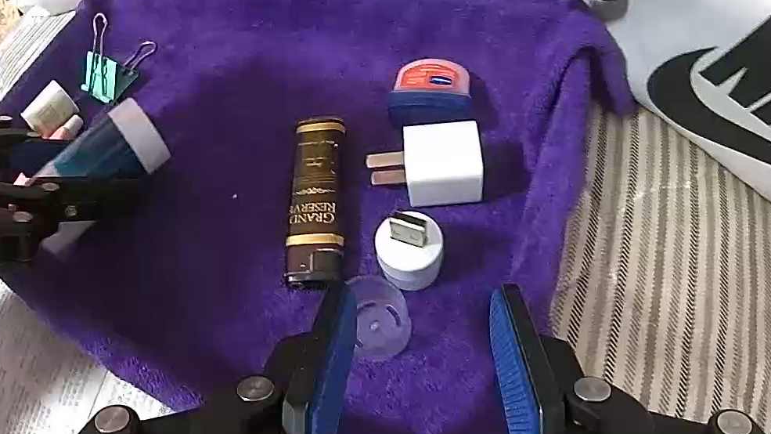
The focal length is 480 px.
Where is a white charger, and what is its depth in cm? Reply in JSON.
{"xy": [441, 164], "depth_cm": 17.6}
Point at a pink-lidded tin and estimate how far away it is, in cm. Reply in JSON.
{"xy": [434, 89], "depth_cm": 20.4}
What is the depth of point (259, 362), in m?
0.163
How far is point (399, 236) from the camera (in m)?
0.161
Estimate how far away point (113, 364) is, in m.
0.132
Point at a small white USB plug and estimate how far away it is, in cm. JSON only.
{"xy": [410, 246], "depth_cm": 16.1}
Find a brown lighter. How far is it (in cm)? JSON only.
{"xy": [316, 203], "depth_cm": 18.7}
